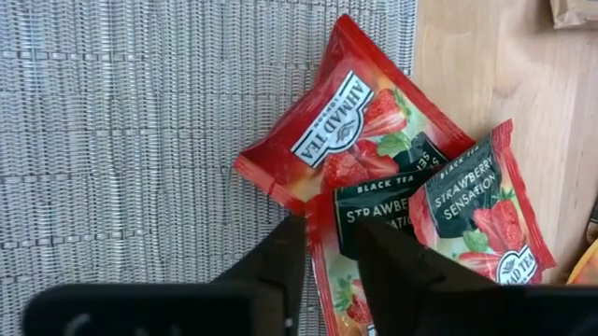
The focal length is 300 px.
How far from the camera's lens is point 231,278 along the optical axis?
0.060 metres

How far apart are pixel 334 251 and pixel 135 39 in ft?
0.299

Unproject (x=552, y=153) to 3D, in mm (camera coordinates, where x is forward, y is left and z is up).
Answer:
(139, -117, 8)

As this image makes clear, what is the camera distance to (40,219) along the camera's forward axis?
0.298 ft

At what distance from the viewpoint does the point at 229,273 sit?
0.063m

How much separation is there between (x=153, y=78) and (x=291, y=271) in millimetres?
73

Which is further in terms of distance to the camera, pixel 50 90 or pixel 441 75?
pixel 441 75

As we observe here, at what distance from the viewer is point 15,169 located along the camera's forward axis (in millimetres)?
88

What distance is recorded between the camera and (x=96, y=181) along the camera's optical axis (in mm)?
93

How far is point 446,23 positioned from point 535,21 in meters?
0.045

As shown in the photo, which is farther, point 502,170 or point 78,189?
point 502,170

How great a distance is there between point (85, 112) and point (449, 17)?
0.134 metres

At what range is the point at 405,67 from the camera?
116 millimetres

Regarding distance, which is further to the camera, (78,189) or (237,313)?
(78,189)

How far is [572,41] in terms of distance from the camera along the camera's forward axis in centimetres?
13.4

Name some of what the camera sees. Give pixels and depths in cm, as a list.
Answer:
- overlapping sachet (476, 210): 10.8 cm

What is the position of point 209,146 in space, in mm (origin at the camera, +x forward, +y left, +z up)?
(101, 30, 8)

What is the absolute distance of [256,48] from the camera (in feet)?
0.333
